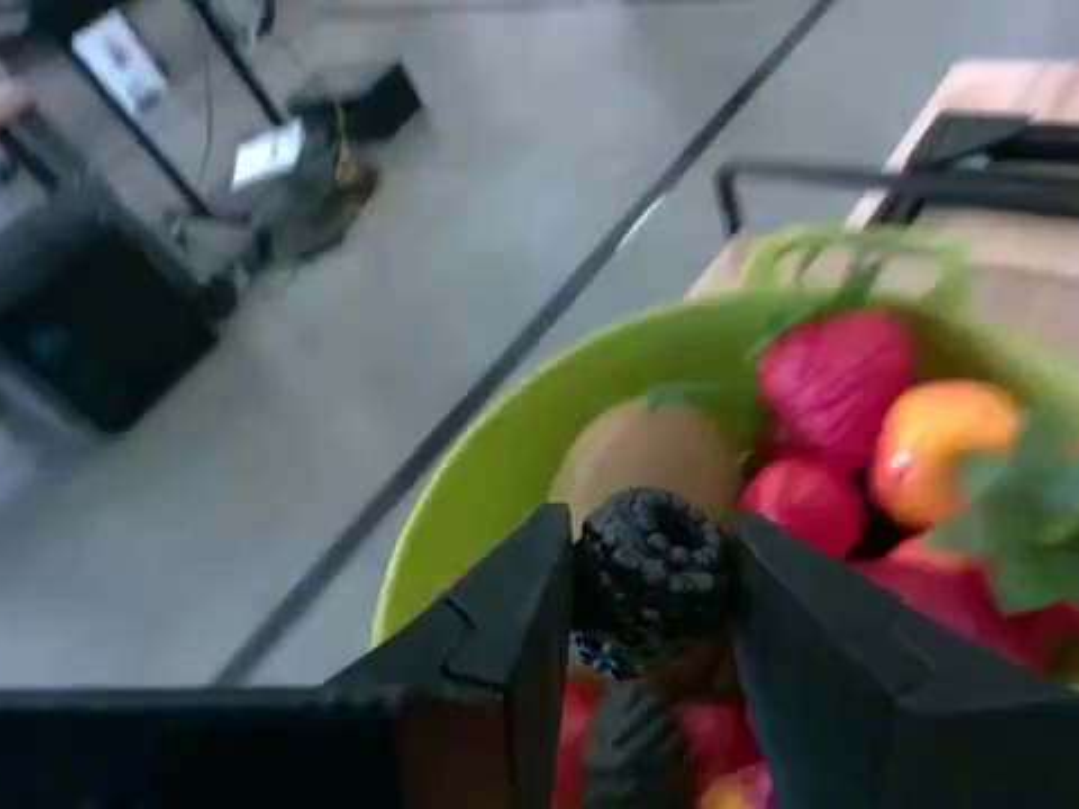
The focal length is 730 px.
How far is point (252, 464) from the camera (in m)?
2.017
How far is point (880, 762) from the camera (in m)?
0.061
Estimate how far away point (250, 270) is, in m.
2.738
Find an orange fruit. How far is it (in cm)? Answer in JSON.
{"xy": [951, 416], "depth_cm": 14.4}
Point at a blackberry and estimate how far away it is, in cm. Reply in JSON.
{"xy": [653, 551], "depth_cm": 9.3}
